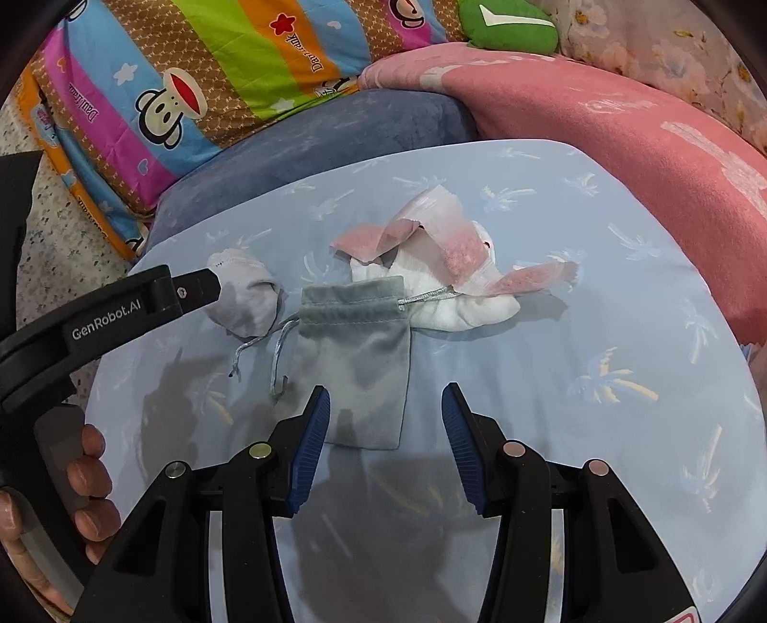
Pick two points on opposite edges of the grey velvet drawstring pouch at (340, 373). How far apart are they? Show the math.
Real span: about 8.9 cm
Opposite edges: (331, 443), (353, 282)
Apparent span = sqrt((353 - 331)^2 + (443 - 282)^2) = 162 px
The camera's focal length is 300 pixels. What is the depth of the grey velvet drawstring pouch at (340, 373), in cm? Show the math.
Depth = focal length * real span / apparent span = 300 * 8.9 / 162 = 16.5 cm
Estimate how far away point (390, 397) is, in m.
0.150
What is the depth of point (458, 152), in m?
0.288
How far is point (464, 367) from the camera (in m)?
0.150
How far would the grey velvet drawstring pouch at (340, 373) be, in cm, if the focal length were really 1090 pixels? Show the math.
Depth = focal length * real span / apparent span = 1090 * 8.9 / 162 = 59.9 cm
